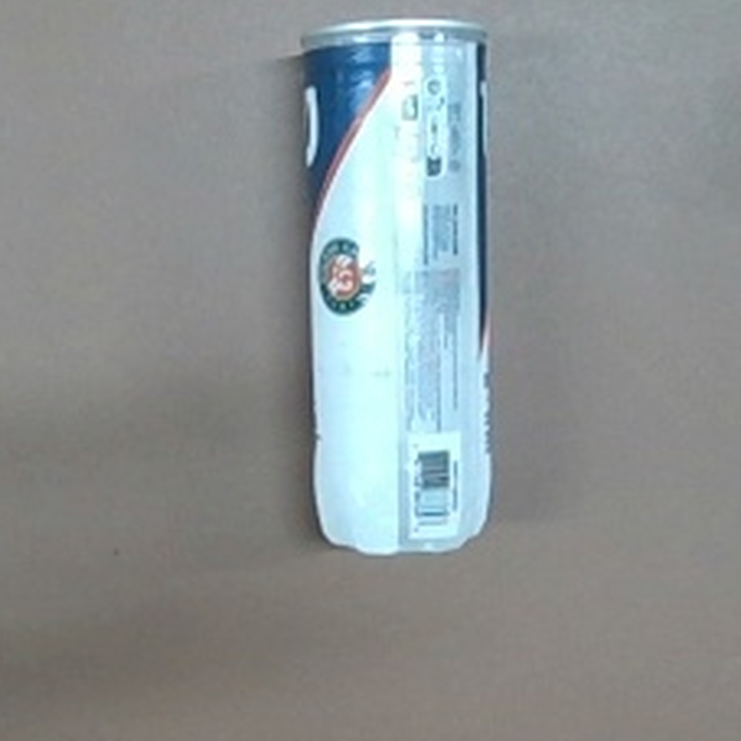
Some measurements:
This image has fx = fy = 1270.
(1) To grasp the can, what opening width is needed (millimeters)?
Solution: 70
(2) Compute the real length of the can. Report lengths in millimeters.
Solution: 204
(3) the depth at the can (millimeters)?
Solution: 473
